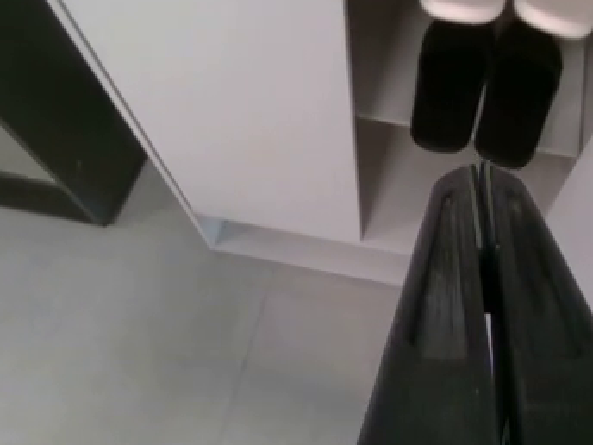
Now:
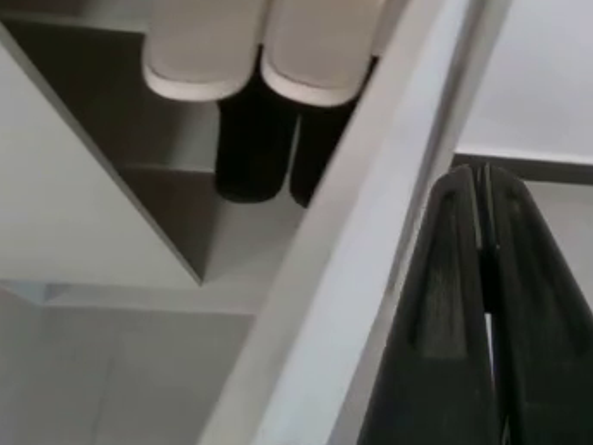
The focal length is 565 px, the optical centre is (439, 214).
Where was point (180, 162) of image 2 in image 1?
[380, 114]
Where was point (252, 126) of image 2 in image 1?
[451, 84]
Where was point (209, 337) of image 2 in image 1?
[351, 296]
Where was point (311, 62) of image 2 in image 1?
[555, 1]
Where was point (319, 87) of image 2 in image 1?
[565, 20]
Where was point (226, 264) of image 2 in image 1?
[385, 224]
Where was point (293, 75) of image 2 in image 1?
[544, 8]
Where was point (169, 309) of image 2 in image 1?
[320, 267]
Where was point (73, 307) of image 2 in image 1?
[237, 254]
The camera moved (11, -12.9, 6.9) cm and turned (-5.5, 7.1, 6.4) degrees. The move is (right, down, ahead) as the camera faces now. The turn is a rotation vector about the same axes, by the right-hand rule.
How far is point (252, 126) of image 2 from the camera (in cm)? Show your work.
Match in image 1: (451, 84)
Lens distortion: small
Without the rotation = (451, 84) rotated by (5.5, -7.1, -6.4) degrees = (362, 28)
Parallax in x = 362 - 252 = 110 px
Pixels from centre = 362 - 439 = -77 px
Depth = (focal length · move right - pixels from centre · move ahead) / parallax = (565 · 11 - (-77) · 6.9) / 110 = (6215 - (-531.3)) / 110 = 6746.3 / 110 = 61.3 cm
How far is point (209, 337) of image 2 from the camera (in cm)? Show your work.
Match in image 1: (351, 296)
Lens distortion: small
Without the rotation = (351, 296) rotated by (5.5, -7.1, -6.4) degrees = (286, 256)
Parallax in y = 256 - 337 = -81 px
Pixels from centre = 256 - 214 = 42 px
Depth = (focal length · move down - pixels from centre · move ahead) / parallax = (565 · (-12.9) - 42 · 6.9) / (-81) = (-7288.5 - 289.8) / (-81) = -7578.3 / (-81) = 93.6 cm
